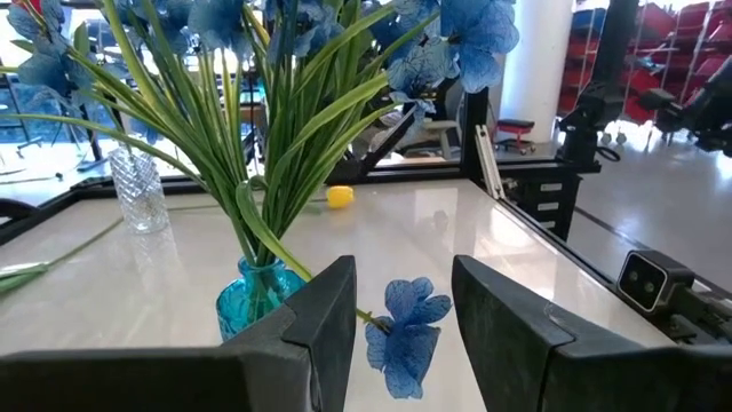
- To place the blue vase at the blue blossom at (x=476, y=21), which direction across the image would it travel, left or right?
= right
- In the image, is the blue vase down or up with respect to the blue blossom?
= down
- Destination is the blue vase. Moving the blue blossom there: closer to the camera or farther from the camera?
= farther
